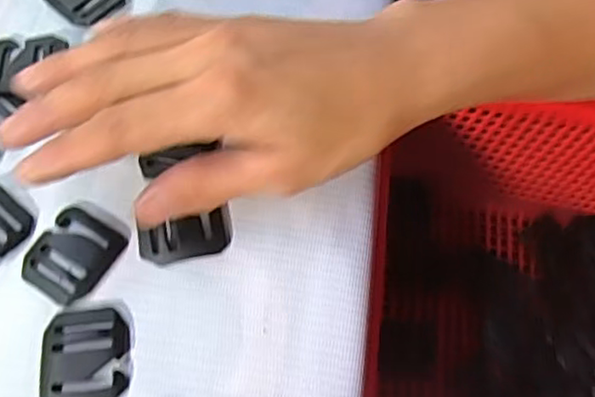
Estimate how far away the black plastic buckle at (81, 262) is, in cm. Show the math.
Endpoints: (105, 214), (41, 294)
Actual size ≈ 4.1 cm
Size in the image = √((105 − 41)² + (294 − 214)²) = 102 px
Focal length ≈ 630 px
Distance = focal length × actual size / size in the image = 630 × 4.1 / 102 = 25.3 cm
